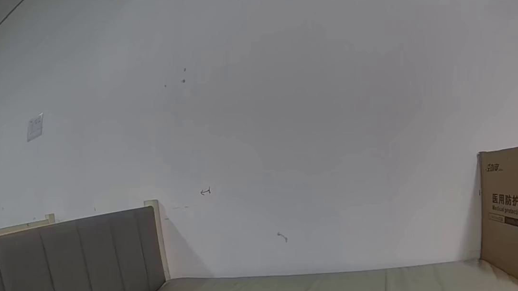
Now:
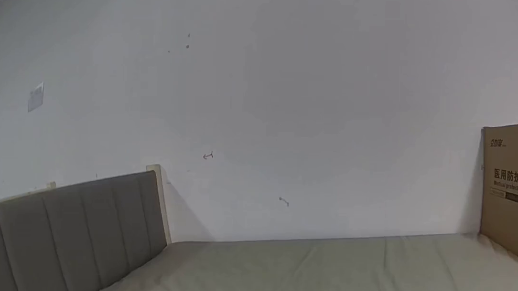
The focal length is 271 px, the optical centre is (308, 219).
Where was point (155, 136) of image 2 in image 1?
[152, 172]
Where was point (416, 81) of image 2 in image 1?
[410, 110]
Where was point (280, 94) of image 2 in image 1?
[276, 129]
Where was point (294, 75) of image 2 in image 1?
[289, 109]
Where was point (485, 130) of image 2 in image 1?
[481, 155]
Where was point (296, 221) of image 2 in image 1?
[295, 256]
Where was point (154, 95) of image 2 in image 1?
[151, 130]
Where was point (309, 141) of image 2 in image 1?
[306, 176]
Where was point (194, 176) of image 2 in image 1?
[192, 212]
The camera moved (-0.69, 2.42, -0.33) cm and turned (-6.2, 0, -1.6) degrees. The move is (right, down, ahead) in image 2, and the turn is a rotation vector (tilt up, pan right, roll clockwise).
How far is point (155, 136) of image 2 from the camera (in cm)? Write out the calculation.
Same point in image 1: (152, 172)
Lens distortion: too large to triangulate
Estimated depth ~ 112.7 cm
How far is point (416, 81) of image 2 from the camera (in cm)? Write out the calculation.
Same point in image 1: (410, 110)
Lens distortion: too large to triangulate
Estimated depth ~ 101.8 cm
